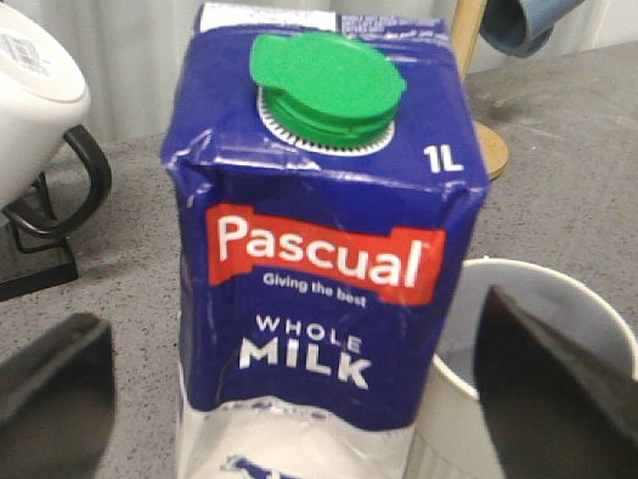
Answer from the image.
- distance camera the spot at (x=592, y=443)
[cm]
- 7.8 cm
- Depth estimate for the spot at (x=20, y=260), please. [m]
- 0.360 m
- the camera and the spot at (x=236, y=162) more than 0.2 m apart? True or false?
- false
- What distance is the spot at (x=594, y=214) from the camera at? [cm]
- 49.3 cm
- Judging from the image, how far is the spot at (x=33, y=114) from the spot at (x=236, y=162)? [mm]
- 202 mm
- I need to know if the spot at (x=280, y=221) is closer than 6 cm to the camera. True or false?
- false
